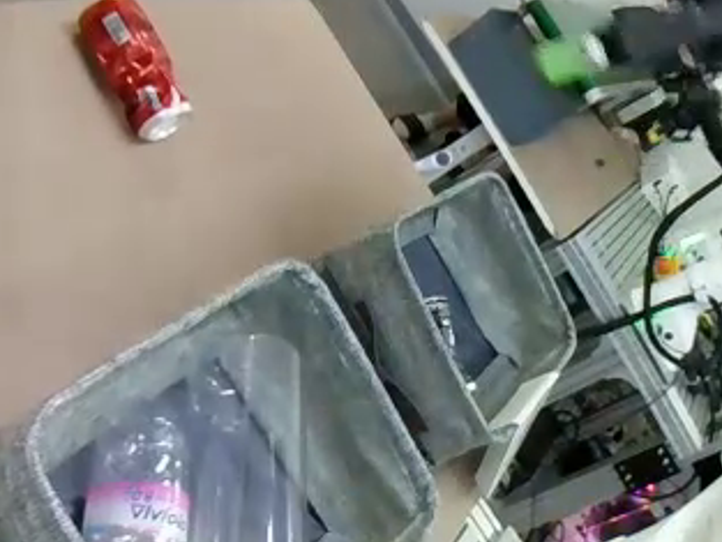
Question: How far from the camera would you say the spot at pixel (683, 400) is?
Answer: The spot at pixel (683, 400) sits about 1817 millimeters away.

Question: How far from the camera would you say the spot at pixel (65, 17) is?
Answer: The spot at pixel (65, 17) sits about 685 millimeters away.

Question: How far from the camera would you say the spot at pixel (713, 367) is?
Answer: The spot at pixel (713, 367) sits about 1976 millimeters away.

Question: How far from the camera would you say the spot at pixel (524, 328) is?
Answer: The spot at pixel (524, 328) sits about 955 millimeters away.

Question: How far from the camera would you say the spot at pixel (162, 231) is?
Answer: The spot at pixel (162, 231) sits about 654 millimeters away.

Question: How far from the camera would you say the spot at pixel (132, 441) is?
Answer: The spot at pixel (132, 441) sits about 529 millimeters away.

